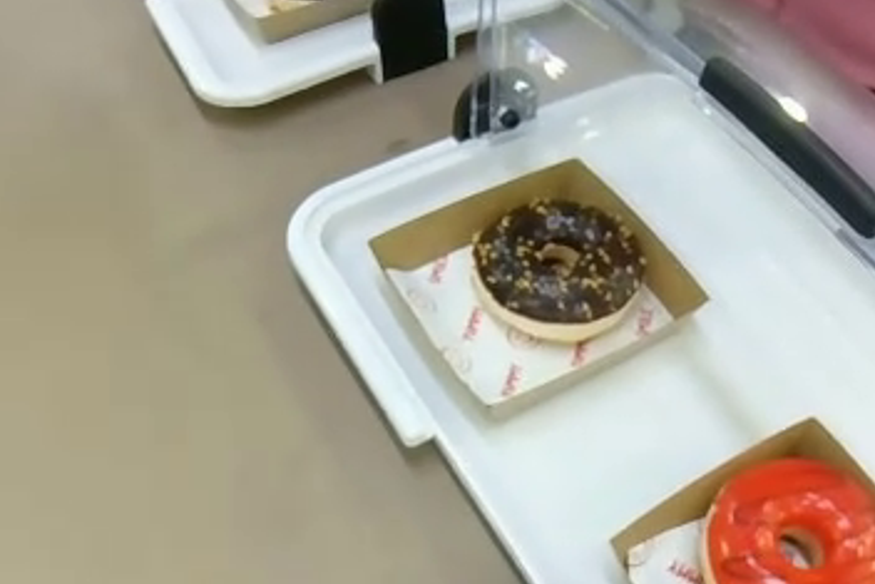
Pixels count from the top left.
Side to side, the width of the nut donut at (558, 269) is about 9 cm.
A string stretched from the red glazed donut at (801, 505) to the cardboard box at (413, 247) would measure 25 cm.
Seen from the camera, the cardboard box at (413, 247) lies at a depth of 51 cm.
